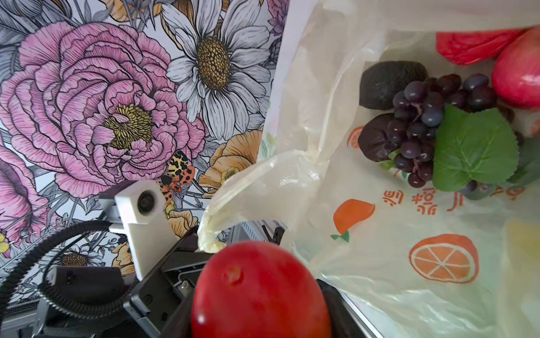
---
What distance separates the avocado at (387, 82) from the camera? 28.2 centimeters
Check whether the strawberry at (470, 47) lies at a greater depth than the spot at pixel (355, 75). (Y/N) Y
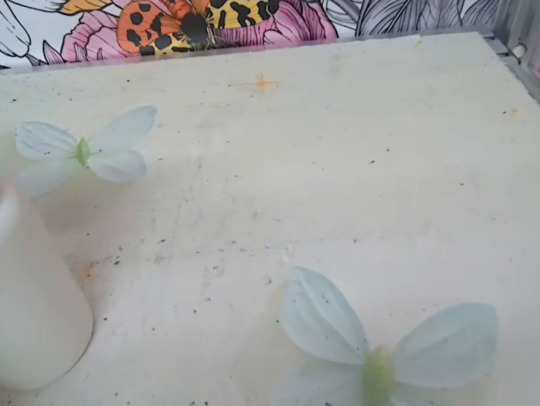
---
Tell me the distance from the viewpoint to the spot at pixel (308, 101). 35.2 centimeters
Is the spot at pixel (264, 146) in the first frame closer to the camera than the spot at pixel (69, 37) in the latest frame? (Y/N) N
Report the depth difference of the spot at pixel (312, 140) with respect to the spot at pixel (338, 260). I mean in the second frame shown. 7.0 centimeters
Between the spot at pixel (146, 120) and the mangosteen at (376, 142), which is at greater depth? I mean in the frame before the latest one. The spot at pixel (146, 120)
